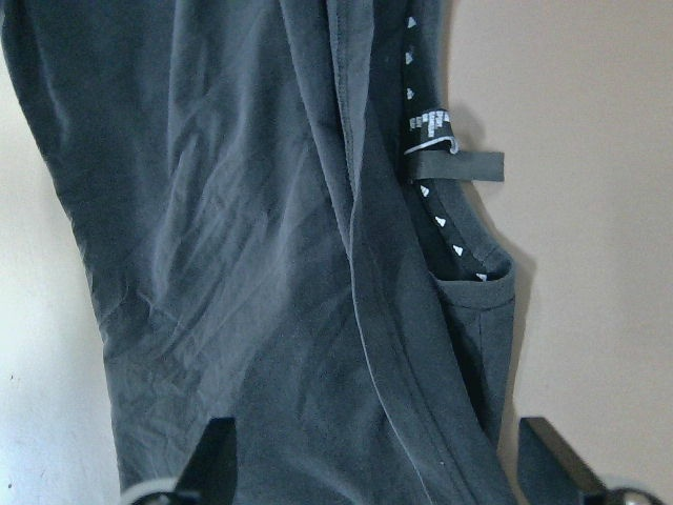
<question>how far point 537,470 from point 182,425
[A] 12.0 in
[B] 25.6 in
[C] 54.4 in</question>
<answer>[A]</answer>
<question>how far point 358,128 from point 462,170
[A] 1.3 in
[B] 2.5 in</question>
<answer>[B]</answer>
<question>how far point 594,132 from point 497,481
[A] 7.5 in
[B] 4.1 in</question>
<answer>[A]</answer>
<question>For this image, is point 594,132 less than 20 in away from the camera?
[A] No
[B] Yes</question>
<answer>[B]</answer>
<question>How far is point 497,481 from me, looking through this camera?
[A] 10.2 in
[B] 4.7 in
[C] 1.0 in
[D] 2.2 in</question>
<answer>[A]</answer>
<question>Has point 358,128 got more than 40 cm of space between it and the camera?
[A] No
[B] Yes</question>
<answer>[A]</answer>
